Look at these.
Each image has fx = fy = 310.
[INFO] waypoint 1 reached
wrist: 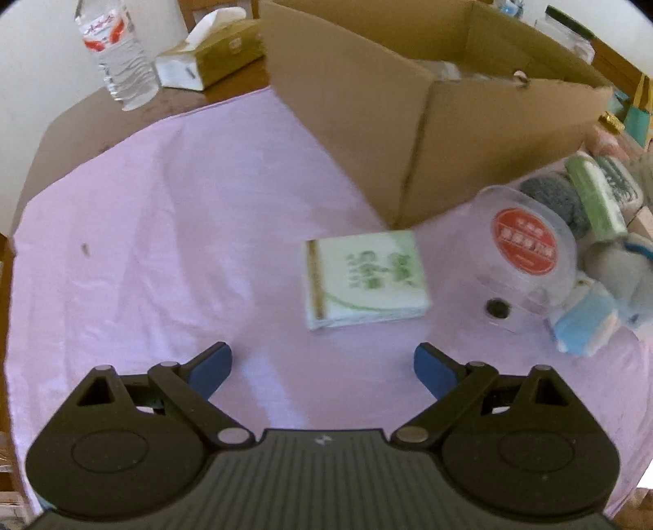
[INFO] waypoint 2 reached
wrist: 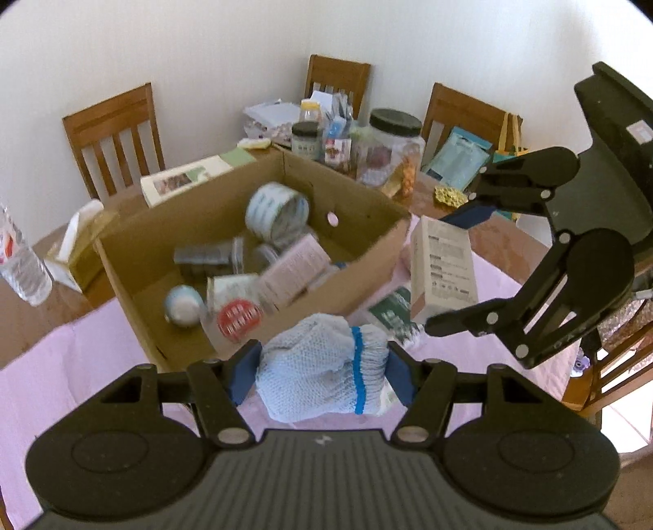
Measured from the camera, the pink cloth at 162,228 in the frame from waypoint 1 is one hundred ninety-three millimetres away.
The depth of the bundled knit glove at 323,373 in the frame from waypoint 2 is one hundred twenty-two millimetres.
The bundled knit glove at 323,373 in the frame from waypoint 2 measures fifty-eight millimetres across.
